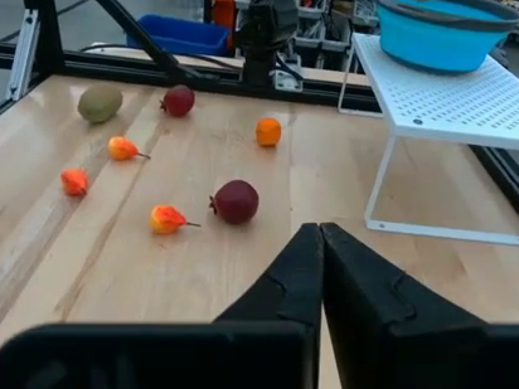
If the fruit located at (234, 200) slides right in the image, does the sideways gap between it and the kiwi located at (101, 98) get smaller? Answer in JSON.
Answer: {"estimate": "no"}
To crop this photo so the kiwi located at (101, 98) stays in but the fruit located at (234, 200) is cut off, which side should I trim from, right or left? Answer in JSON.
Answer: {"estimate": "right"}
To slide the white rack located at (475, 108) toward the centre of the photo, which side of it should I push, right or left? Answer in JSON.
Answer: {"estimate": "right"}
